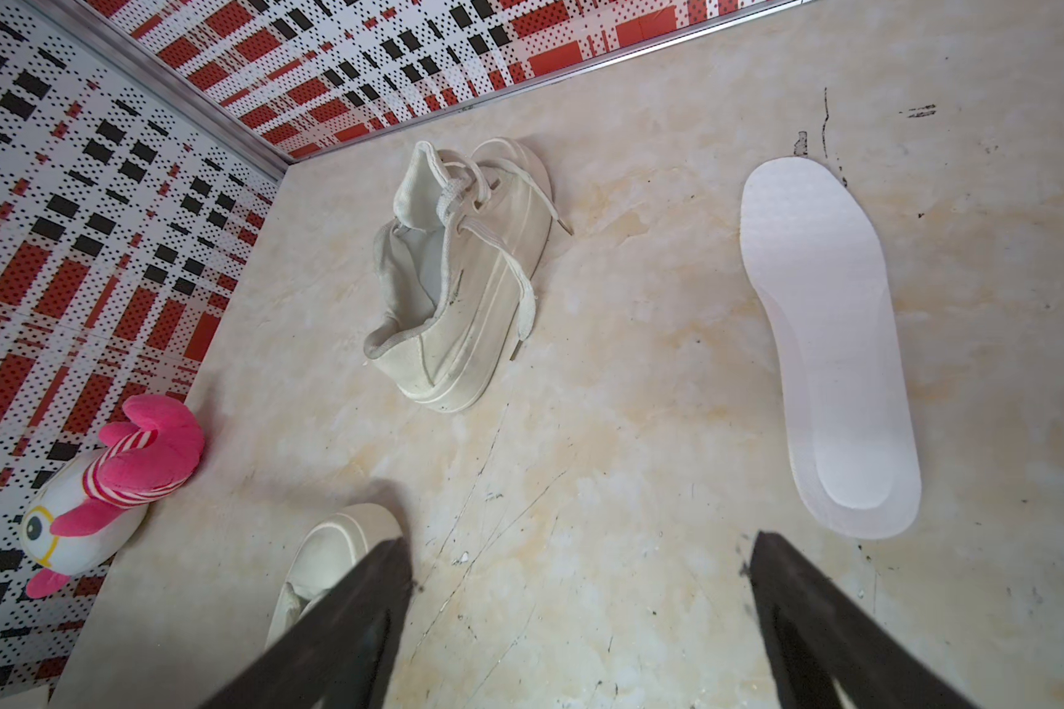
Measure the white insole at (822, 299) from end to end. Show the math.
Real size ≈ 24.7 cm
Edge pixels: (789, 157), (879, 538)
Size in the image = √((879 − 789)² + (538 − 157)²) = 391 px
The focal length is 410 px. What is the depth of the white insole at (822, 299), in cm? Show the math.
Distance = focal length × real size ÷ size in the image = 410 × 24.7 ÷ 391 = 25.9 cm
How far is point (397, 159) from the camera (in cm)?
55.0
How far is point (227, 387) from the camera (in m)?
0.518
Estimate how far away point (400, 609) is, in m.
0.095
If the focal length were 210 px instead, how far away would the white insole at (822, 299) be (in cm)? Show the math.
Distance = focal length × real size ÷ size in the image = 210 × 24.7 ÷ 391 = 13.3 cm
